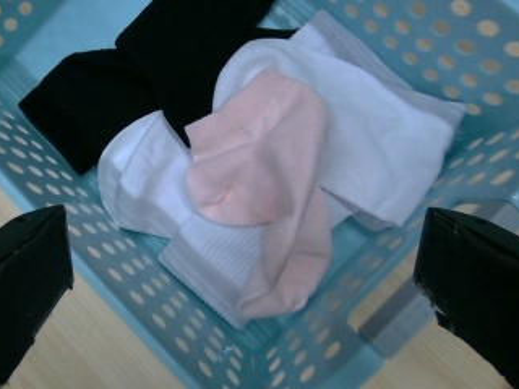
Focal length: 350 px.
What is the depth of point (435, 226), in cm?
8.0
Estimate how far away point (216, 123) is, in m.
0.21
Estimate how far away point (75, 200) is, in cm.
20.5
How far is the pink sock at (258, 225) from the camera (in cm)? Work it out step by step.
True size ≈ 13.5 cm
Opposite edges: (256, 77), (260, 316)
Size in pixels = √((260 − 256)² + (316 − 77)²) = 239 px
Depth = focal length × true size ÷ size in pixels = 350 × 13.5 ÷ 239 = 19.8 cm
